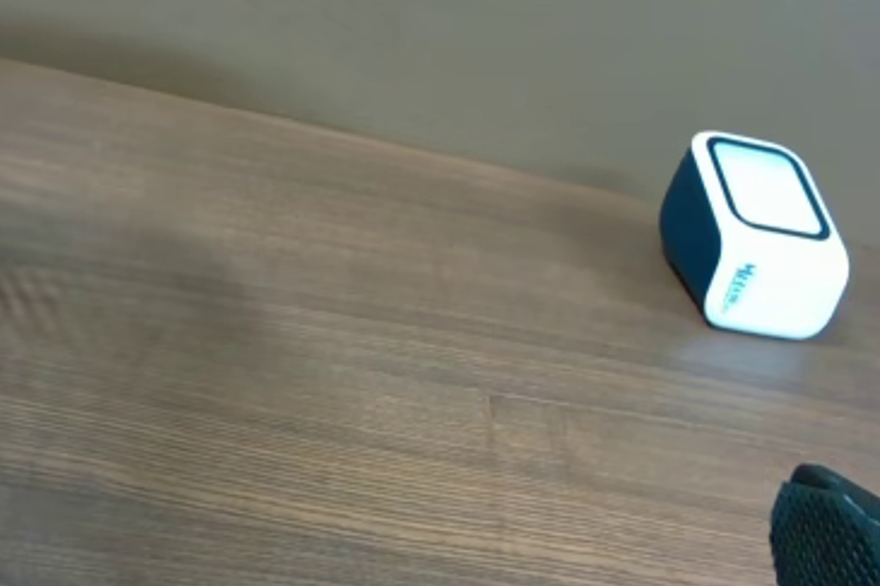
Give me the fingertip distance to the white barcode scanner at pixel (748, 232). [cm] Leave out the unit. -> 44.0
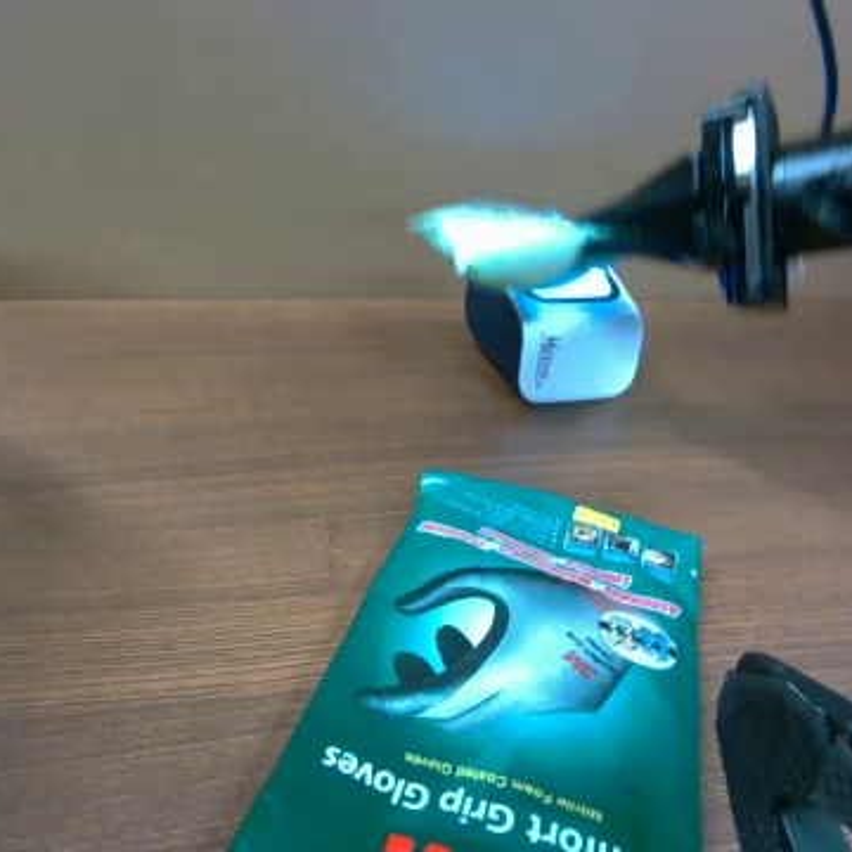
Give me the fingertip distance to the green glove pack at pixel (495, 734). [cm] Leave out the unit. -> 18.6
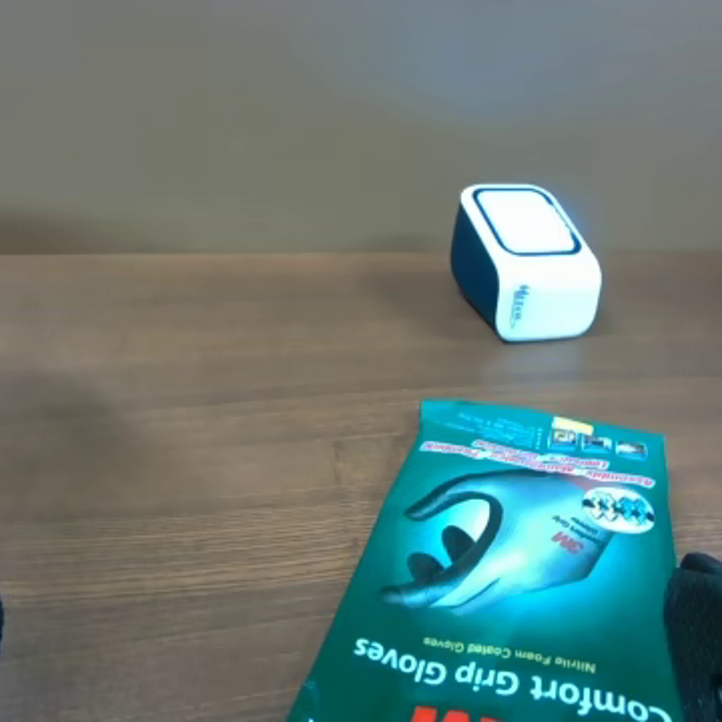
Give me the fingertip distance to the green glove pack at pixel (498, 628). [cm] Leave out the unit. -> 18.7
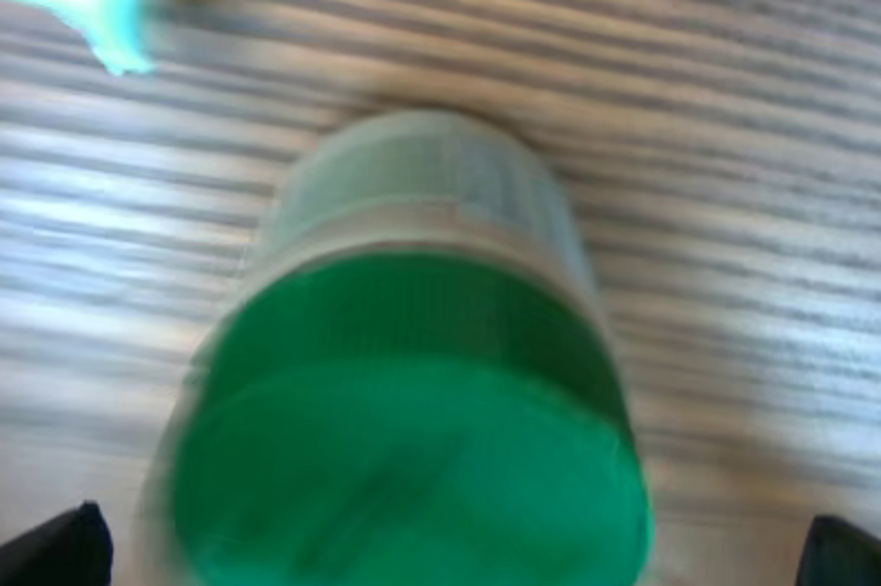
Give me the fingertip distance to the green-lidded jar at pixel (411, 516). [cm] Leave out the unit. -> 1.5
